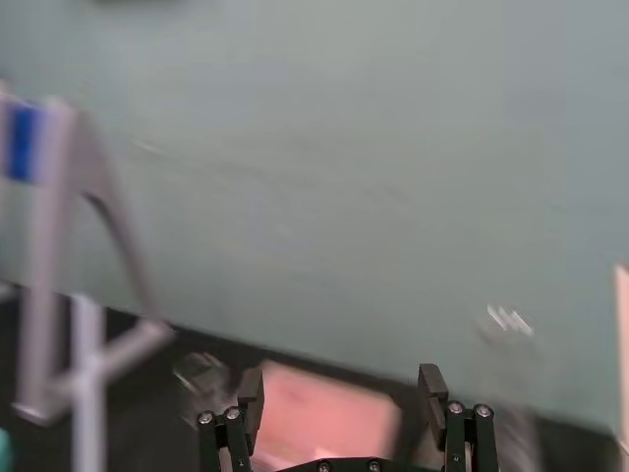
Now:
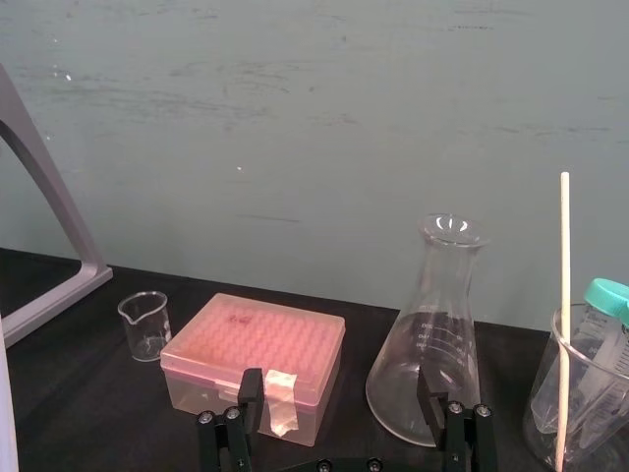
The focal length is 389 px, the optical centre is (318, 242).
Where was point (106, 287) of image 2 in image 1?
[166, 347]
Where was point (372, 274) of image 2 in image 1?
[419, 342]
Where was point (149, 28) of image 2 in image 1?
[220, 106]
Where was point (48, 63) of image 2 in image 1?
[131, 135]
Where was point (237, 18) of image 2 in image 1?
[298, 99]
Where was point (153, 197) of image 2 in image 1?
[210, 254]
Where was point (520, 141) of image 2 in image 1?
[575, 216]
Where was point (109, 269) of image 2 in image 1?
[171, 330]
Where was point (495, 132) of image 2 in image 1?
[549, 207]
